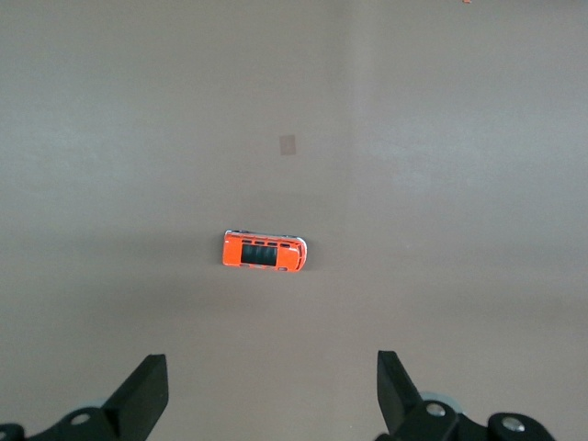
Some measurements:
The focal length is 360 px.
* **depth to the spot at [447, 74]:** 0.535 m
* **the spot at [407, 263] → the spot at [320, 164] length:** 0.208 m
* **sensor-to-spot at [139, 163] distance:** 0.541 m
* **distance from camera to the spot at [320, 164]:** 0.547 m
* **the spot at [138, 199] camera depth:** 0.547 m
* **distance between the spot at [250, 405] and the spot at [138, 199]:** 0.380 m
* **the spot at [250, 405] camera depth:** 0.588 m
